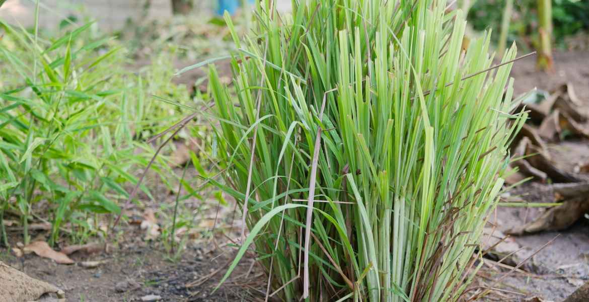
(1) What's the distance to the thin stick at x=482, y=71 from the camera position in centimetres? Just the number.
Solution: 112.1
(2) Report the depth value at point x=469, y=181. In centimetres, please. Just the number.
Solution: 117.2
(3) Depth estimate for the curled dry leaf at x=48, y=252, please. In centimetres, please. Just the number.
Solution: 152.6
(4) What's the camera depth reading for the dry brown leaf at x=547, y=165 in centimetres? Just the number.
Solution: 191.8
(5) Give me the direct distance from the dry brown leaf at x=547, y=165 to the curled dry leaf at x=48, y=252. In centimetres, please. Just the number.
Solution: 111.3
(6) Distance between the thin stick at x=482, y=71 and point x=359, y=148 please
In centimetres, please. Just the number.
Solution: 19.5
